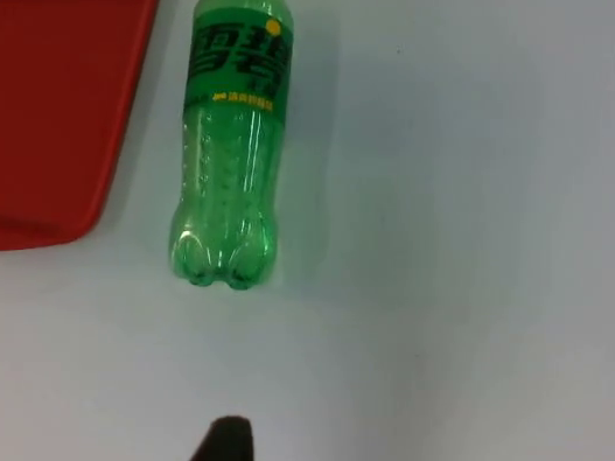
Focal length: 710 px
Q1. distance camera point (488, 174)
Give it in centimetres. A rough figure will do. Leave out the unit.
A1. 46

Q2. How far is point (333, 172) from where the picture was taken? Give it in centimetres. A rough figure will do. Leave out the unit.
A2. 46

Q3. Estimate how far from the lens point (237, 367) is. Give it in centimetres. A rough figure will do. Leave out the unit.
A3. 42

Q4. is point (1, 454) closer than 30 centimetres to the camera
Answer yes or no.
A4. no

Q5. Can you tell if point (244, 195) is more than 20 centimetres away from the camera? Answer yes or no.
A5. yes

